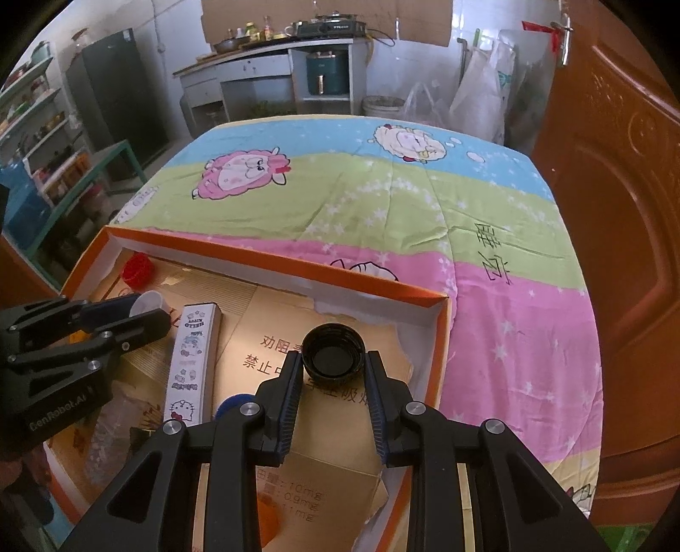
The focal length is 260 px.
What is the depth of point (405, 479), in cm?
8.4
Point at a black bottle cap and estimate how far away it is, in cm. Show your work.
Pixel: (334, 351)
Edges: (316, 327), (349, 379)
Apparent size = sqrt((349 - 316)**2 + (379 - 327)**2) = 62 px
Actual size ~ 3.0 cm
Distance = focal length * actual size / apparent size = 260 * 3.0 / 62 = 12.6 cm
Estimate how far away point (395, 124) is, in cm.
30.6
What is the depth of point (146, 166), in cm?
180.0
